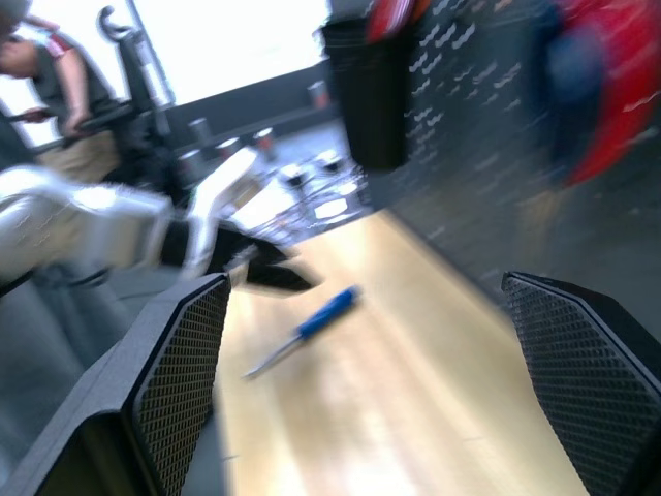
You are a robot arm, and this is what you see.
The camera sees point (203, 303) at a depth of nine centimetres.
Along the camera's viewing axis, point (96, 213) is twenty-nine centimetres out.
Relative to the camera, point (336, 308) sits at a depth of forty-five centimetres.
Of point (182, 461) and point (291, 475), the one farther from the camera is point (291, 475).
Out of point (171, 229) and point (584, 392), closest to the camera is point (584, 392).
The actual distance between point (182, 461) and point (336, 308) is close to thirty-eight centimetres.
